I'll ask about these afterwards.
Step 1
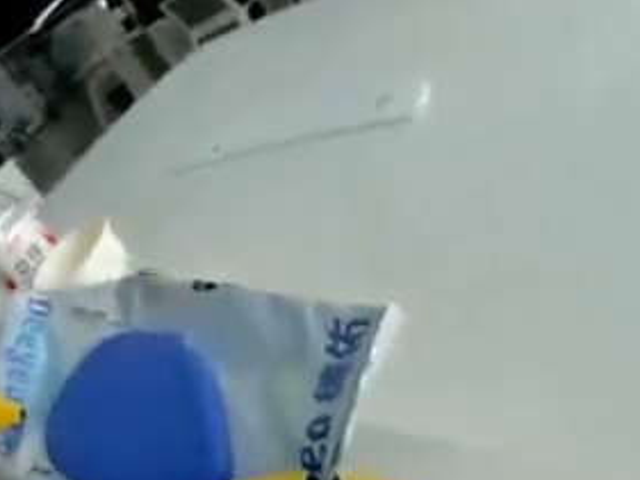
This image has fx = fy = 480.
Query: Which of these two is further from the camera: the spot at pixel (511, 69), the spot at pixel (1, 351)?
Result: spot at pixel (511, 69)
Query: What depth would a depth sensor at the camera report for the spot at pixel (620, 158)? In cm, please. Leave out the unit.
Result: 23.2
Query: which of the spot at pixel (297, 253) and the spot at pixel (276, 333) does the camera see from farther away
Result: spot at pixel (297, 253)
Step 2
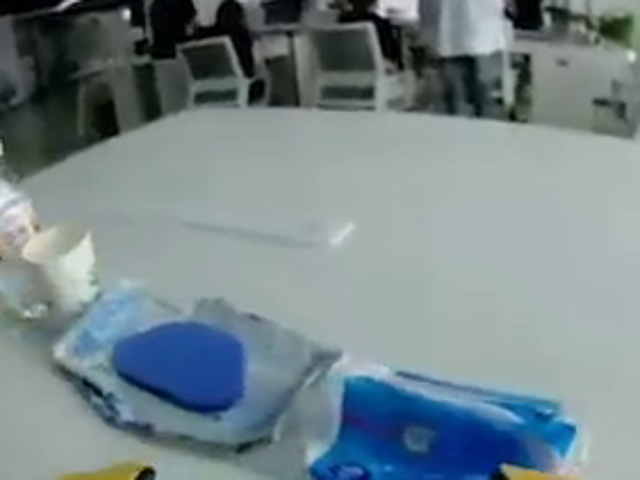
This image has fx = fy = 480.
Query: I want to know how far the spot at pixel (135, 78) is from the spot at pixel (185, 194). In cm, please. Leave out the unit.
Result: 409.4
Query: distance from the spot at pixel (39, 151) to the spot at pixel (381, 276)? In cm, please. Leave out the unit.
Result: 489.7
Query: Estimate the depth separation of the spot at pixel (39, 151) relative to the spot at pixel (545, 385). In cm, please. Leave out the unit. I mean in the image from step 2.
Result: 397.2
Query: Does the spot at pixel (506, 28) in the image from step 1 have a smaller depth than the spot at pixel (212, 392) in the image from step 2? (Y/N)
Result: N.
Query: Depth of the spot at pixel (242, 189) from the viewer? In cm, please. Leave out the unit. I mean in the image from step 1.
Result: 40.9
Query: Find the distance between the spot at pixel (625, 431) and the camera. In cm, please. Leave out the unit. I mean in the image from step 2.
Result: 24.4
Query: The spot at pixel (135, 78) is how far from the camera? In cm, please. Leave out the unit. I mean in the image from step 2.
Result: 416.0
